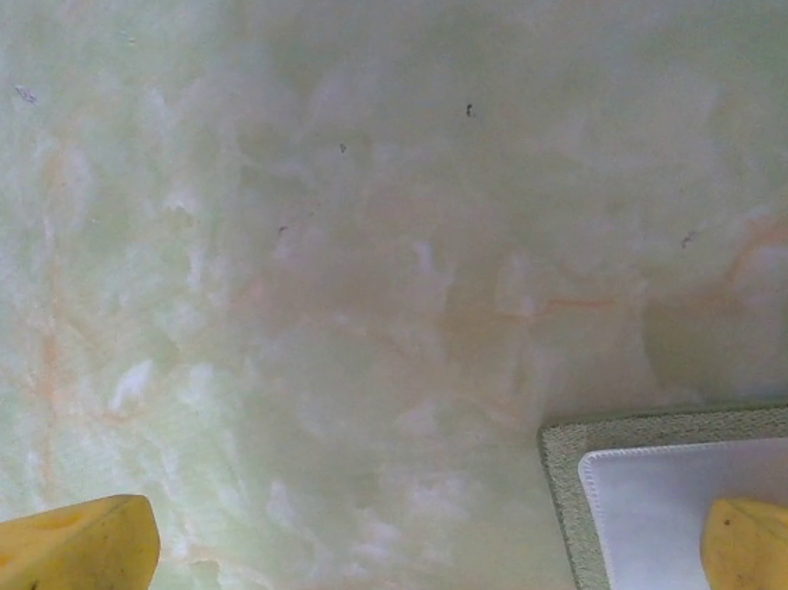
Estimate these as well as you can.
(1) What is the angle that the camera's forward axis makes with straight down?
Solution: 33 degrees
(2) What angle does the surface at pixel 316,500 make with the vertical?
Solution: 90 degrees
